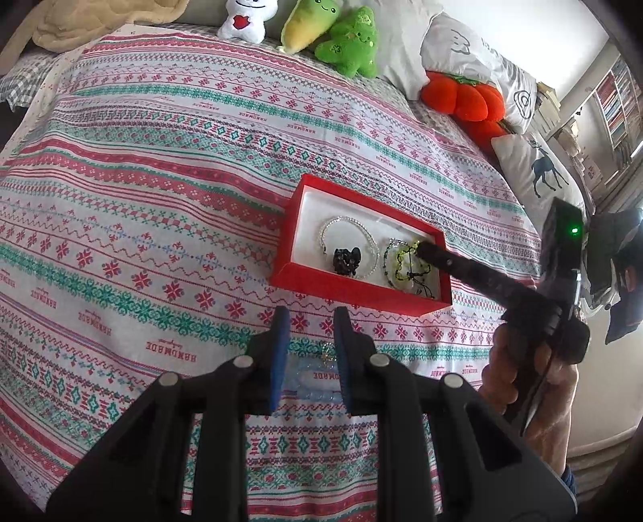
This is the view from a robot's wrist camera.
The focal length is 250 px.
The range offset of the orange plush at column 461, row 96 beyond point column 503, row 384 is 41 cm.
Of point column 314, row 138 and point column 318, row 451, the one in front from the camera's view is point column 318, row 451.
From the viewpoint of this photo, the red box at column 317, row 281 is 20 cm away.
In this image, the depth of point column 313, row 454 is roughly 15 cm.
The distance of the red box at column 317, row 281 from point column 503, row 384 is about 18 cm.
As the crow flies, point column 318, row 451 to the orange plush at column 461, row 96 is 88 cm.
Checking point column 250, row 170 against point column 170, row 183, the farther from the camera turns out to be point column 250, row 170.
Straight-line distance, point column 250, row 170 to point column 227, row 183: 3 cm.
